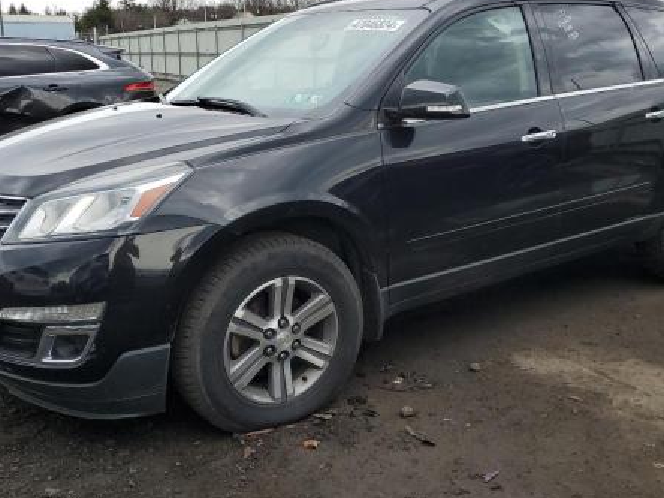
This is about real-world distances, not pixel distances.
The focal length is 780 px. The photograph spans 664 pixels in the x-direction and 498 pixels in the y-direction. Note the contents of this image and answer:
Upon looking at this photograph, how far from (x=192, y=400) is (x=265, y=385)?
33 cm

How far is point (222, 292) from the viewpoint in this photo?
301cm

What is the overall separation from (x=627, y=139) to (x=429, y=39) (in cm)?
148

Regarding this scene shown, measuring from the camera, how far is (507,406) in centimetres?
351

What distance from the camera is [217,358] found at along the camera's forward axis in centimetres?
305

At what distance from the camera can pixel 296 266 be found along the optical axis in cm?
318

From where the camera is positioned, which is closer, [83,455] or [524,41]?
[83,455]

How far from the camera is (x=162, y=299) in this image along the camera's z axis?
2917 millimetres

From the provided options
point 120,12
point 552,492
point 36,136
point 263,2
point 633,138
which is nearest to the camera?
point 552,492

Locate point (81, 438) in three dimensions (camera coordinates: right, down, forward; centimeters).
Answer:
(-103, 78, 326)

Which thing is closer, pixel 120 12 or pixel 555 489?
pixel 555 489

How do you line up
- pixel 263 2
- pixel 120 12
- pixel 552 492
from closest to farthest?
pixel 552 492 → pixel 263 2 → pixel 120 12

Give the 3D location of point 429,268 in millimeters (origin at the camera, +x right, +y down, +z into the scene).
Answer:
(464, 92, 3694)

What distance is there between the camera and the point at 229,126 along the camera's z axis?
11.1 ft

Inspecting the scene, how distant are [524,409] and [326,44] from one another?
2.04 m

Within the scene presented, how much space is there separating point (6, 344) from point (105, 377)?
401 mm

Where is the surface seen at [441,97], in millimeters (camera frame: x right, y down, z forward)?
(471, -647, 3332)

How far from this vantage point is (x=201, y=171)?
9.88 feet

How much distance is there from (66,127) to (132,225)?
3.60 ft

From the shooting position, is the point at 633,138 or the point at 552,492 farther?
the point at 633,138

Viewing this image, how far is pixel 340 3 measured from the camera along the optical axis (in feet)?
14.4

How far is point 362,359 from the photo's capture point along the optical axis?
4054 millimetres

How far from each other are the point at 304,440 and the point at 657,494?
4.46ft
